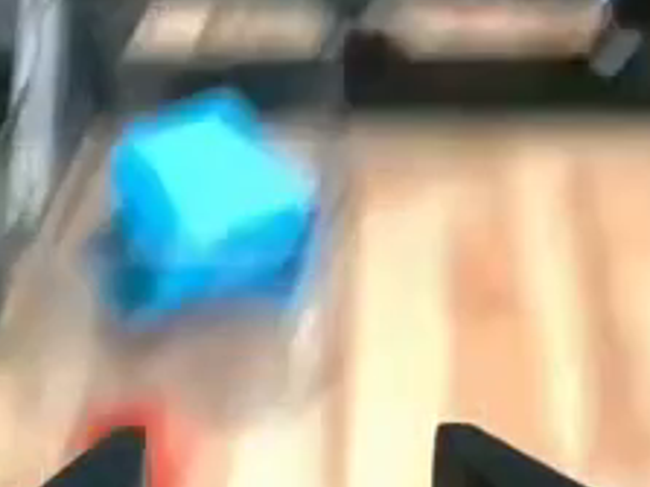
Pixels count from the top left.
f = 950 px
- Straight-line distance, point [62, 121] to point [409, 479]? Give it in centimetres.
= 32.2
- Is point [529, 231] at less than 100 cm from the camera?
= Yes.
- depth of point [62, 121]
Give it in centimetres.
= 58.0
